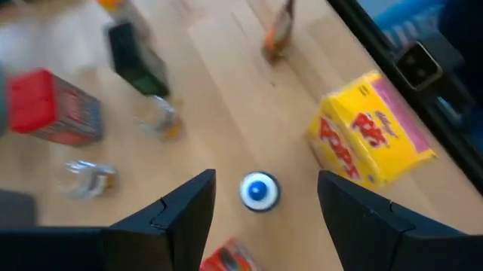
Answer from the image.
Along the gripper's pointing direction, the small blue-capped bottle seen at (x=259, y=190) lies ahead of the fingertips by 6.0 centimetres.
